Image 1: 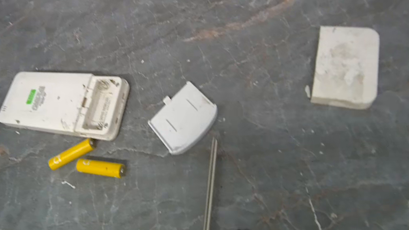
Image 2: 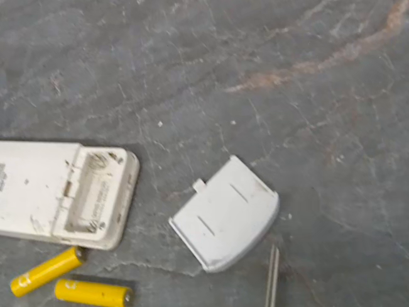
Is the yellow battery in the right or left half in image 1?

left

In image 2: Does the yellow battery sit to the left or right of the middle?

left

